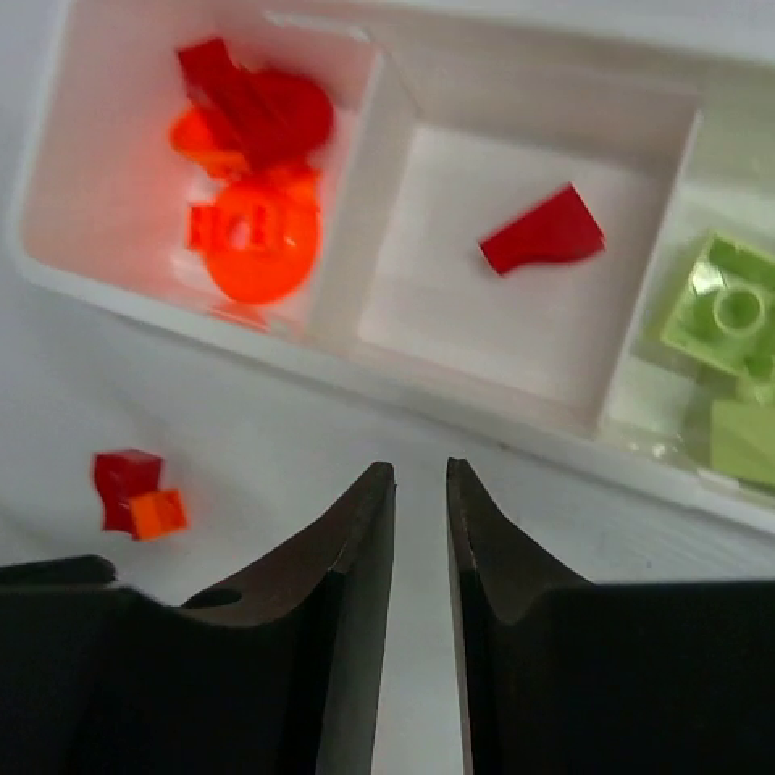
[request] If this photo were flipped vertically, would the orange lego at (160, 515) appear on the left or right side of the gripper?
[reply] left
[request] In a left-to-right scan of the image, is the orange lego at (160, 515) met before or after the midpoint?
[reply] before
